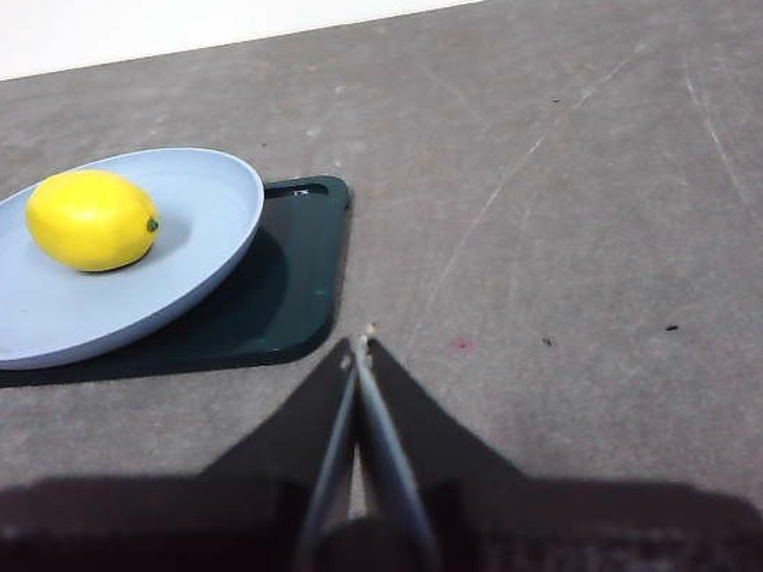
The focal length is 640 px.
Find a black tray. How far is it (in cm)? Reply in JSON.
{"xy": [291, 277], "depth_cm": 34.4}
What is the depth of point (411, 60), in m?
0.601
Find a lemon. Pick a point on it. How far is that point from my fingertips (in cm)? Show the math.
Where the fingertips would meet: pixel (362, 383), depth ≈ 12.3 cm
Lemon: pixel (93, 219), depth ≈ 33.9 cm
Ahead = object depth - fingertip depth = 33.9 - 12.3 = 21.6 cm
Right of the fingertips ≈ -14.1 cm
Down from the fingertips ≈ -3.6 cm
Straight-line distance = sqrt(ahead^2 + right^2 + down^2) = sqrt(21.6^2 + (-14.1)^2 + (-3.6)^2) = 26.0 cm
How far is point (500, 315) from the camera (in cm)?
30.0
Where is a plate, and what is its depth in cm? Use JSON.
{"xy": [23, 310], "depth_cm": 35.4}
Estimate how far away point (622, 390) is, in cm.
25.4
